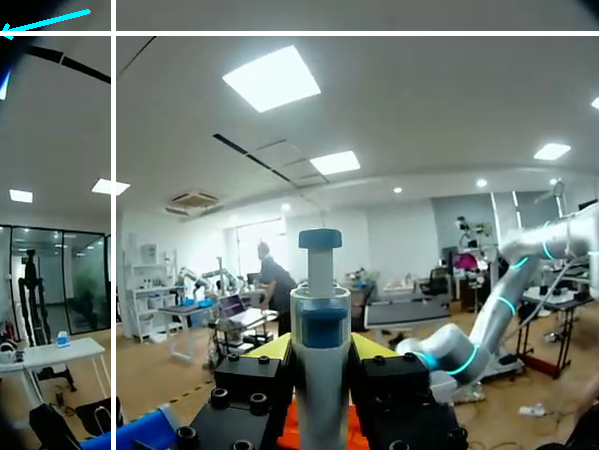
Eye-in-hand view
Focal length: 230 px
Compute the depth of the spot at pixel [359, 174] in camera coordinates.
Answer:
3.7 m
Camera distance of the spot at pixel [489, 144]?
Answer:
2.3 m
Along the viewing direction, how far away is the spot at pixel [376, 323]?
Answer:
1.6 m
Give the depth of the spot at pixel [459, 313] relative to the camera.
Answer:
3.3 m
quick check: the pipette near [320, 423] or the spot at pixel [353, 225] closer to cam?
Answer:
the pipette near [320, 423]
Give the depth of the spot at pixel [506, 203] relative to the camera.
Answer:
4.0 m
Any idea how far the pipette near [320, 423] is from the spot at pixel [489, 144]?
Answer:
3.6 m
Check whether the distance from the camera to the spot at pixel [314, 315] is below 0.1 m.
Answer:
yep
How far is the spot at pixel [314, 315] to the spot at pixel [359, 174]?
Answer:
3.9 m
